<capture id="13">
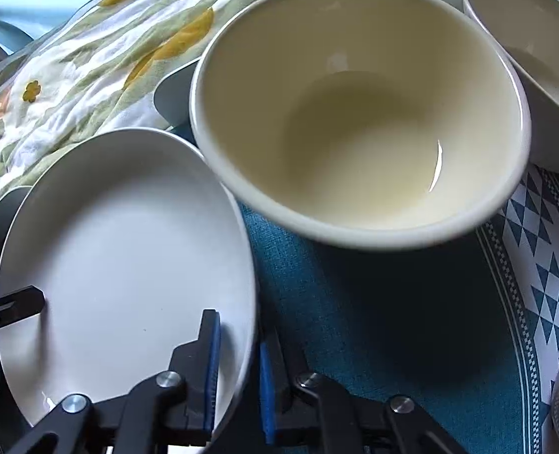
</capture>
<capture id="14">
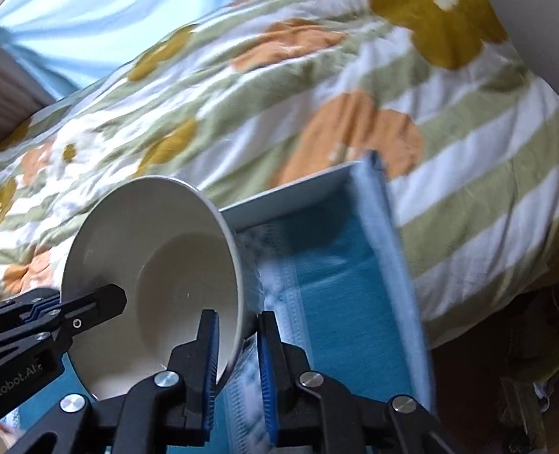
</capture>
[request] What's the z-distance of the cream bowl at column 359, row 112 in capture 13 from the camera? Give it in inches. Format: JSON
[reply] {"result_in": 5.0}
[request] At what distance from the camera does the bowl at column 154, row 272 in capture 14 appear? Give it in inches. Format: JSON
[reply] {"result_in": 6.6}
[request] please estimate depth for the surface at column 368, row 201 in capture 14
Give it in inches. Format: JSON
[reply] {"result_in": 7.5}
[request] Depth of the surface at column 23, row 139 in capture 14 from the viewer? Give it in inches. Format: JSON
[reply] {"result_in": 38.3}
